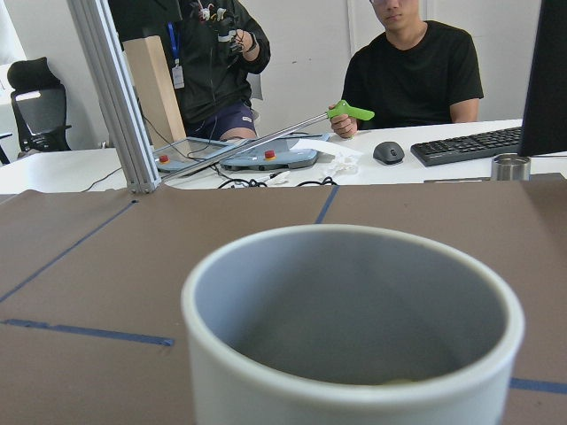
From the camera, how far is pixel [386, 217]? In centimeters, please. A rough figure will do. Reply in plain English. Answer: 60 cm or so.
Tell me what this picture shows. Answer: A large, pale round container stands on a brown surface marked with blue tape, with two people at a white desk behind it.
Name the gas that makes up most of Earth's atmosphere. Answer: Nitrogen
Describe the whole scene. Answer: A pale, open container fills the foreground on a brown surface crossed by strips of blue tape. Behind it, a person in a black T-shirt holds a tool with a bright green handle at a white desk with a keyboard and mouse, while another person in dark clothes holds some equipment. A metal post rises on the left, and an empty black office chair is in the background.
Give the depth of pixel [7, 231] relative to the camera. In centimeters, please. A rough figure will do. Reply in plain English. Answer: It's roughly 80 cm from the lens.
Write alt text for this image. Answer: A pale round container on a brown tabletop, with two people at a desk in the background.
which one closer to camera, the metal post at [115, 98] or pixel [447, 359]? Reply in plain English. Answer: Should be pixel [447, 359].
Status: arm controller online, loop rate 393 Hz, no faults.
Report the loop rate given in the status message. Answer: 393 Hz
